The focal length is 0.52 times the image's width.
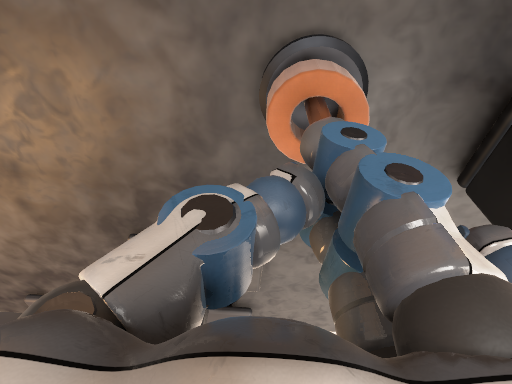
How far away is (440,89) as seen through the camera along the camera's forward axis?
285mm

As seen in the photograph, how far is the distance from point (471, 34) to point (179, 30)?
10.61 inches

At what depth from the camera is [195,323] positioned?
0.210ft

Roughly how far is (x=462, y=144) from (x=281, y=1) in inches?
10.29

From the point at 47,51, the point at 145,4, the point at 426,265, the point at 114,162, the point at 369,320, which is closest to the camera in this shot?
the point at 426,265

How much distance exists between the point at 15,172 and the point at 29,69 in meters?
0.164

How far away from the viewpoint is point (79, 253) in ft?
1.617

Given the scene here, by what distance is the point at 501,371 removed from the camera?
0.035 m

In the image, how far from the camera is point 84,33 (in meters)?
0.263

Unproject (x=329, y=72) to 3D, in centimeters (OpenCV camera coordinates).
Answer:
(6.1, -9.9, 22.9)

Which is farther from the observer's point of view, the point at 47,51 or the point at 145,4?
the point at 47,51

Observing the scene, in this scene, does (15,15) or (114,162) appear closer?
(15,15)

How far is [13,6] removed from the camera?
251 mm

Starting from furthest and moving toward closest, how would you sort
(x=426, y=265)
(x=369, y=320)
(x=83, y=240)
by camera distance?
(x=83, y=240), (x=369, y=320), (x=426, y=265)

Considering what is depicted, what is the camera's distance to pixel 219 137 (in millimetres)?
331

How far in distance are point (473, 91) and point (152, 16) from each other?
1.072 feet

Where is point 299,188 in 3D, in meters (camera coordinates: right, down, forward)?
(0.014, -0.001, 0.090)

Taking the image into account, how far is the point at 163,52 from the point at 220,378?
0.989ft

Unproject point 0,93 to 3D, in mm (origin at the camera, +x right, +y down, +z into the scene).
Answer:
(-283, -109, 305)

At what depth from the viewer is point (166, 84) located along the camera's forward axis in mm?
292

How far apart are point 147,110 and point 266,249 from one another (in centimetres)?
28.6

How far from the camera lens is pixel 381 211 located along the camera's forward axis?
64 millimetres

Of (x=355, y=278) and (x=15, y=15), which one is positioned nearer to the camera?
(x=355, y=278)
